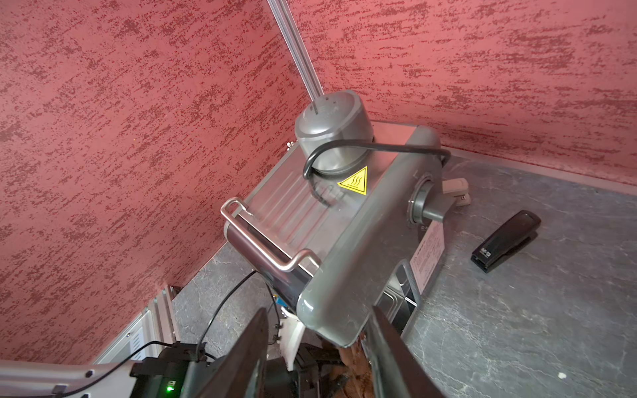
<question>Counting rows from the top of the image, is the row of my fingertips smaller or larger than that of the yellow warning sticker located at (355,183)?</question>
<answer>larger</answer>
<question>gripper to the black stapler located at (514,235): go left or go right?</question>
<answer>right</answer>
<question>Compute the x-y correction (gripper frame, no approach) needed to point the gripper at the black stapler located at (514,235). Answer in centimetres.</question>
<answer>right 29.7, then down 11.2</answer>
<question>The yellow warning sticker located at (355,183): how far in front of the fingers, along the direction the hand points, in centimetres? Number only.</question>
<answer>12.9</answer>
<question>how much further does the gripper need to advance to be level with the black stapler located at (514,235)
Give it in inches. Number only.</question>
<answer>8.4</answer>
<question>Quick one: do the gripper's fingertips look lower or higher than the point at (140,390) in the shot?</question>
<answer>higher</answer>
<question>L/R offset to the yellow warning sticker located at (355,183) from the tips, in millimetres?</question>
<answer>right 36</answer>
